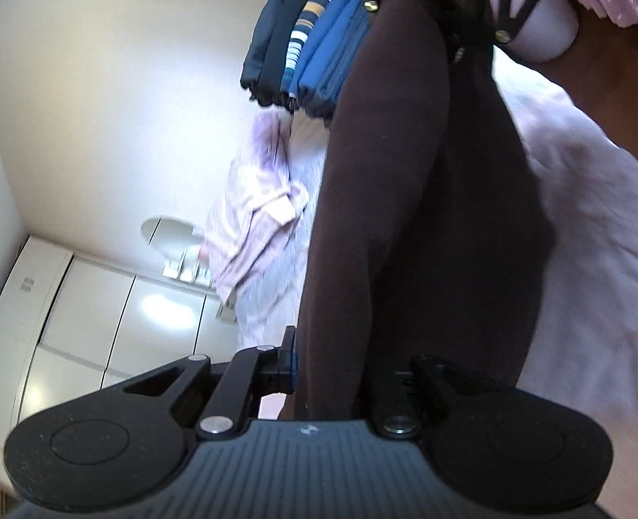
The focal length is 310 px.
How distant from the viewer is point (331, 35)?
593 millimetres

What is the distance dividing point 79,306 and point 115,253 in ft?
1.806

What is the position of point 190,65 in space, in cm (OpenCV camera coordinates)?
(-55.6, -84.9, 110.4)

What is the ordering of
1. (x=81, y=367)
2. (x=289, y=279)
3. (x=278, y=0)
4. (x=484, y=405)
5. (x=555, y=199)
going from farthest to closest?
1. (x=81, y=367)
2. (x=289, y=279)
3. (x=278, y=0)
4. (x=555, y=199)
5. (x=484, y=405)

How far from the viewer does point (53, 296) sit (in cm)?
188.8

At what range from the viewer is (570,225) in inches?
7.74

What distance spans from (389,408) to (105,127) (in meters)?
1.841

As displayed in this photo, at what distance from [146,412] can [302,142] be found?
3.298 feet

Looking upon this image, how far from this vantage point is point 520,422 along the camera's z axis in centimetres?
5.3

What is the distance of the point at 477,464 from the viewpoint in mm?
44

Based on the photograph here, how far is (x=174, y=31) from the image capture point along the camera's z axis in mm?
957

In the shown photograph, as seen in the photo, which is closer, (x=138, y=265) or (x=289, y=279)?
(x=289, y=279)

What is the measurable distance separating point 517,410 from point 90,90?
5.939ft

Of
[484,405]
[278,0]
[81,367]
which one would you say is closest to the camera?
[484,405]

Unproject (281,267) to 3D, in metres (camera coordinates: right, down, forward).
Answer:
(-0.125, 0.025, 1.063)

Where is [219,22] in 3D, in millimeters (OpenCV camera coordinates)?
(-393, -956, 954)

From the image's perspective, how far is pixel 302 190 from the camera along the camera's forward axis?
0.926 meters

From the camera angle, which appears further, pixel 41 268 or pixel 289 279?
pixel 41 268

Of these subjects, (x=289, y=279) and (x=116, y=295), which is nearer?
(x=289, y=279)

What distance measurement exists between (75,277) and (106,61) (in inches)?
72.01

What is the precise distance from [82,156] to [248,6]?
1298 mm

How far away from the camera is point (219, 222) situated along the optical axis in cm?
120.9

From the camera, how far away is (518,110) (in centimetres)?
27.2
